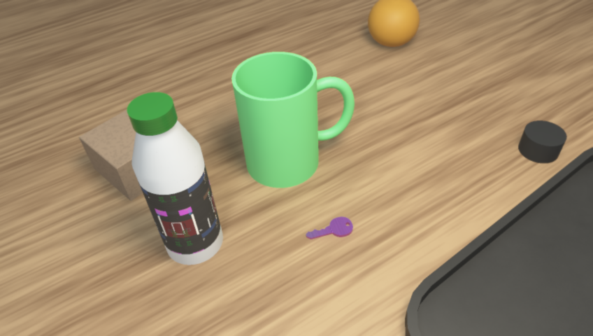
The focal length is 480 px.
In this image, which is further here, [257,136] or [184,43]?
[184,43]

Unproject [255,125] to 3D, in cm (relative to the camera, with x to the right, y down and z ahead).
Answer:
(-3.5, -3.6, 40.9)

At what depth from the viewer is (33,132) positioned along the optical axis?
1.757 feet

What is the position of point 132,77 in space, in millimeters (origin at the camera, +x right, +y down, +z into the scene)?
(-205, -113, 603)

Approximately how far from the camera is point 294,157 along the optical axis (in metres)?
0.434

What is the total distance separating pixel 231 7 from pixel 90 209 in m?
0.402

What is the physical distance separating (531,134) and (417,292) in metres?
0.210

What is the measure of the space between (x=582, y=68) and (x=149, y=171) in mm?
514

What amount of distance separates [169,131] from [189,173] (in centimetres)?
3.4

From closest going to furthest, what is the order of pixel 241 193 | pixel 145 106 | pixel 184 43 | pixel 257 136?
pixel 145 106 < pixel 257 136 < pixel 241 193 < pixel 184 43

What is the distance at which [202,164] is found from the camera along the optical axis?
1.152 ft

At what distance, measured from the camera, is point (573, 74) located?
56.3cm

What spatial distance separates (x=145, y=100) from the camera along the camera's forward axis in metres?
0.319

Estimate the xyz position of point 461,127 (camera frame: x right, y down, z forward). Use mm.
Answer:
(174, -42, 507)

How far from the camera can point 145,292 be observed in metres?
0.386

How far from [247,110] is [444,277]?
8.09 inches

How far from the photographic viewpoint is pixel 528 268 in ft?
1.249

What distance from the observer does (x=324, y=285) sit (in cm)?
38.2

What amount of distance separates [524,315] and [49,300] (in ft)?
1.198

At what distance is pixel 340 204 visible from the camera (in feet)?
1.446

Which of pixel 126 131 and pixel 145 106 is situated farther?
pixel 126 131

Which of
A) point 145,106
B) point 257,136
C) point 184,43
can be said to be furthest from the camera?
point 184,43

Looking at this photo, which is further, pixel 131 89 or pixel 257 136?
pixel 131 89
